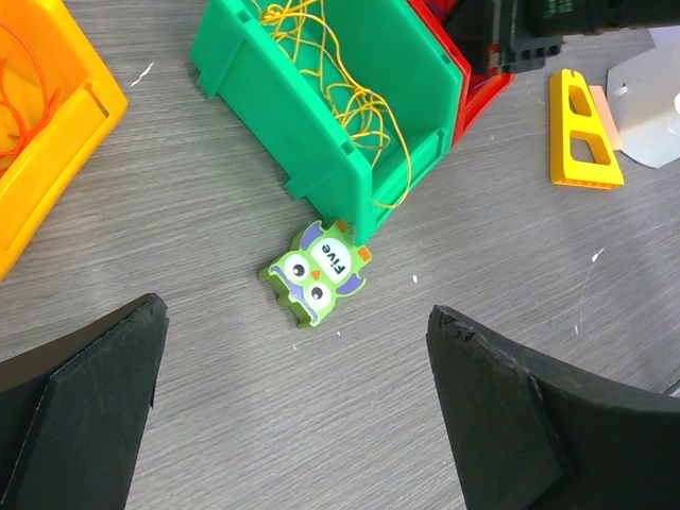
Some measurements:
**dist the surface at (553, 231) to the surface at (94, 215), in inches? Answer in JSON.**
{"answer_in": 16}

**Work out how far the surface at (506, 271) is from the camera's viewpoint. (in inches) Answer in JSON.**
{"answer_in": 16}

**I'd like to know which is nearer the camera: the surface at (463, 78) or the surface at (105, 328). Answer in JSON.**
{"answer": "surface at (105, 328)"}

